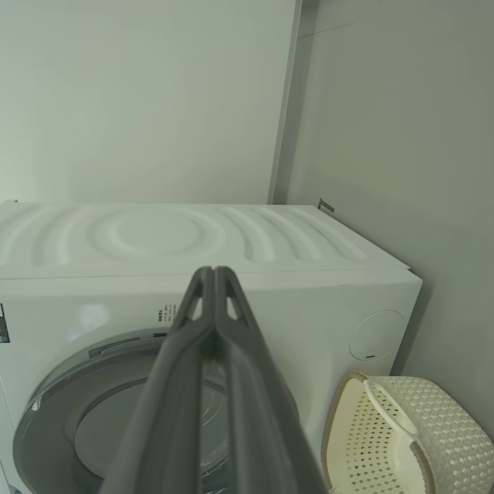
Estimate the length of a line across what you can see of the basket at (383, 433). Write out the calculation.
Real size ≈ 22.6 cm
Edges: (324, 433), (485, 433)
Apparent size = 485 − 324 = 161 px
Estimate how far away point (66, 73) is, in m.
0.863
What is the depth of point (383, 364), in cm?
58.0
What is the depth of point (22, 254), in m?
0.547
